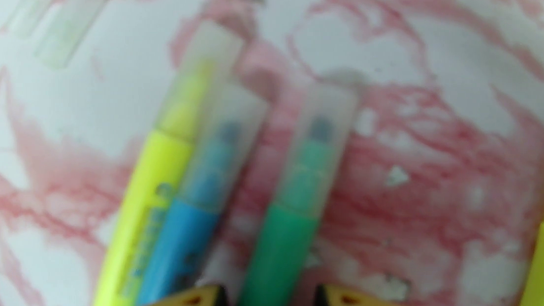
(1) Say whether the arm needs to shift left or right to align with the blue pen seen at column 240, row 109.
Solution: Left
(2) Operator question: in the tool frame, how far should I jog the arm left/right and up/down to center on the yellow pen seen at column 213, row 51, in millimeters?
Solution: Left: 20mm, up: 64mm
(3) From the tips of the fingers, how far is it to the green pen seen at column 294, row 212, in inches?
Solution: Approximately 1.2in
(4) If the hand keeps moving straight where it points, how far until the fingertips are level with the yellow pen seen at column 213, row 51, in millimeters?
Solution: Approximately 42mm
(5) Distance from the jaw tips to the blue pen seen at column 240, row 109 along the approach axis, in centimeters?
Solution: Approximately 3.0cm
